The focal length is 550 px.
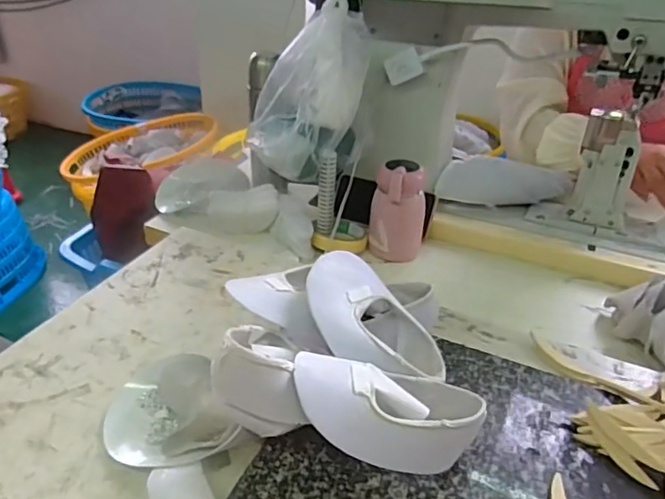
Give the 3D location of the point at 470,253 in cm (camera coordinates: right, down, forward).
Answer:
(21.7, 0.6, 89.1)

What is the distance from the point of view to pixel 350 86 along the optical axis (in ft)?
2.488

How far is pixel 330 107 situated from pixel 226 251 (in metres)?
0.251

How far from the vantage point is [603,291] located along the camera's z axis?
30.79 inches

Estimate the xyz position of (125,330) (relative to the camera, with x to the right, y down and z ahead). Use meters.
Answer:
(-0.244, 0.095, 0.629)

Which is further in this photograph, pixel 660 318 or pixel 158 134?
pixel 158 134

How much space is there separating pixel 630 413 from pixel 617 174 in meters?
0.464

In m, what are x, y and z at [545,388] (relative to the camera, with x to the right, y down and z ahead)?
(0.209, 0.137, 0.563)

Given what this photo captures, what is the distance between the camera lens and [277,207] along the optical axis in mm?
873

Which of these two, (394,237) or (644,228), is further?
(644,228)

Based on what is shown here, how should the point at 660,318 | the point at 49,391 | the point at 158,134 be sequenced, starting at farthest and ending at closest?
the point at 158,134 > the point at 660,318 > the point at 49,391

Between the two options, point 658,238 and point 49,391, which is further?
point 658,238

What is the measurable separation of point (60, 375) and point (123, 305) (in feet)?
0.410

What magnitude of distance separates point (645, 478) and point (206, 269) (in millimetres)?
531

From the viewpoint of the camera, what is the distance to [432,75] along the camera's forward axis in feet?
2.830

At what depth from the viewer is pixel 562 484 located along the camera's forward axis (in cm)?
46.8

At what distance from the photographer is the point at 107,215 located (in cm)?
108.9

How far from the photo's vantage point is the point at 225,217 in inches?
34.21

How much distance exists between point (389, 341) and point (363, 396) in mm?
149

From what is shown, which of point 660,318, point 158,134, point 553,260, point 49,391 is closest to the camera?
point 49,391

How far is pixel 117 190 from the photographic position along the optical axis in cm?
106.2

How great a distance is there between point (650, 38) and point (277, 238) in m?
0.582

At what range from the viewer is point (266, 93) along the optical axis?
770mm
